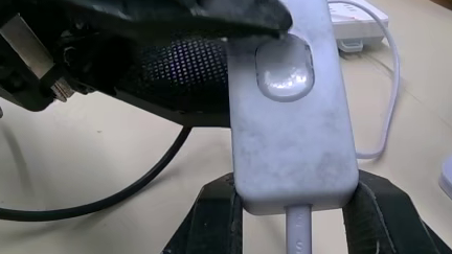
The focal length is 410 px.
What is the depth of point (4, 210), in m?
0.212
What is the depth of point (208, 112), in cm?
12.6
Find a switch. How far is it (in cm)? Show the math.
Location: (291, 106)
Edges: (229, 100), (345, 90)
Size in pixels = sqrt((345 - 229)^2 + (100 - 90)^2) = 116 px
Actual size ≈ 2.6 cm
Depth = focal length * actual size / size in pixels = 410 * 2.6 / 116 = 9.2 cm
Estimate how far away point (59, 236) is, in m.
0.214
